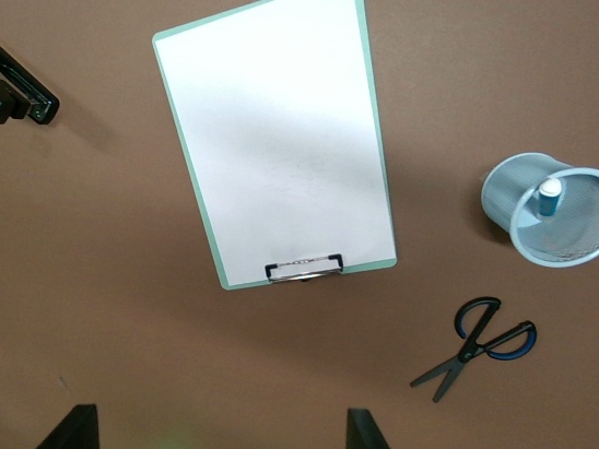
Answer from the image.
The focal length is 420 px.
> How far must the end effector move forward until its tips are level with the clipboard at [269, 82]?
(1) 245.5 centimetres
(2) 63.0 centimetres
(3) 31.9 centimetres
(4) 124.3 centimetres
(3)
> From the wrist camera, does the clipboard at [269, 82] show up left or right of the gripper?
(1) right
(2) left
(1)
